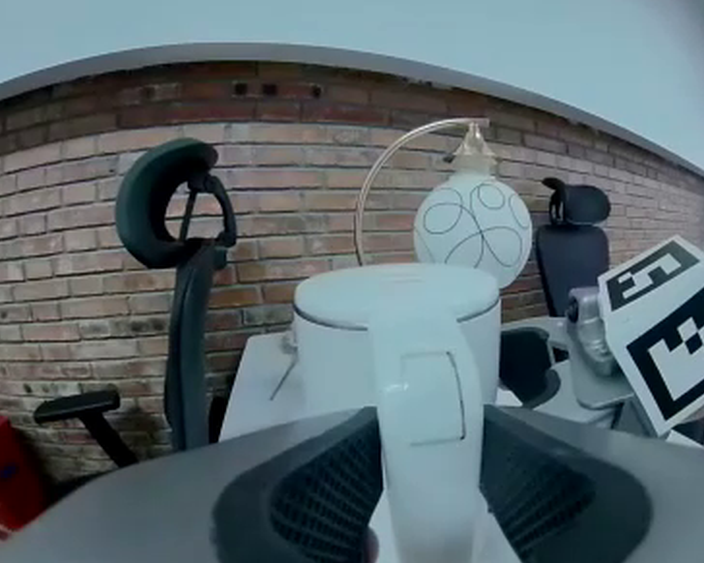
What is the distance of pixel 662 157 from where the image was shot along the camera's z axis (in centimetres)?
97.5

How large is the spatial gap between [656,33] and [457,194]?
6.177 feet

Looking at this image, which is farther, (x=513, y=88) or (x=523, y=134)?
(x=523, y=134)

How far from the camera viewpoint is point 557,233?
70.9cm

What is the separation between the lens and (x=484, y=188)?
0.819ft

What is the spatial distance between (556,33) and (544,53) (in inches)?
4.71

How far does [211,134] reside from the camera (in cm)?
67.9

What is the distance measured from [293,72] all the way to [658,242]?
2009 millimetres

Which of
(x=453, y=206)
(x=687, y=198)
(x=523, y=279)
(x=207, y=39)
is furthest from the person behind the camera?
(x=687, y=198)

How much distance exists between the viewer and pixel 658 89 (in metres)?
0.739

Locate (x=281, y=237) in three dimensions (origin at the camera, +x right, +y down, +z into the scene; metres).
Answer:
(-0.183, -0.113, 0.763)

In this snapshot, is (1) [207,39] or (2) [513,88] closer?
(1) [207,39]

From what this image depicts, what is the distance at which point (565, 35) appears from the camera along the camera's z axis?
621 mm

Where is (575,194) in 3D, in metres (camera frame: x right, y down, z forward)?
(0.655, -0.265, 0.682)

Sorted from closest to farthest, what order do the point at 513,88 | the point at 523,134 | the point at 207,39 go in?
the point at 207,39, the point at 513,88, the point at 523,134

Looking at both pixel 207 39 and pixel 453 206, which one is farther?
pixel 207 39

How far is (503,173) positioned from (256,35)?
2.631ft

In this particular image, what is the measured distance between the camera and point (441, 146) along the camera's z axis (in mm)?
780

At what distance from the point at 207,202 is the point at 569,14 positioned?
1.314 metres

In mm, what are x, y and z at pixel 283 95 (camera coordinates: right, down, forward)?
(-194, -465, 684)

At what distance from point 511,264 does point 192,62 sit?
0.866m

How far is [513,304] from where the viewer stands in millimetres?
948

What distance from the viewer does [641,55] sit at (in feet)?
2.241
